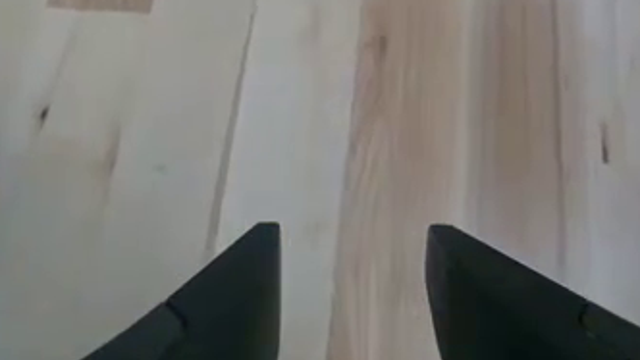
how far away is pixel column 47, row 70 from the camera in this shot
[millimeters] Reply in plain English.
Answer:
Close to 248 mm.
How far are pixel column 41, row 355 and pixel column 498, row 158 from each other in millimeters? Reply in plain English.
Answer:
Somewhere around 176 mm.
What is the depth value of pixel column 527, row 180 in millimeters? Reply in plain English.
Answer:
Approximately 229 mm.
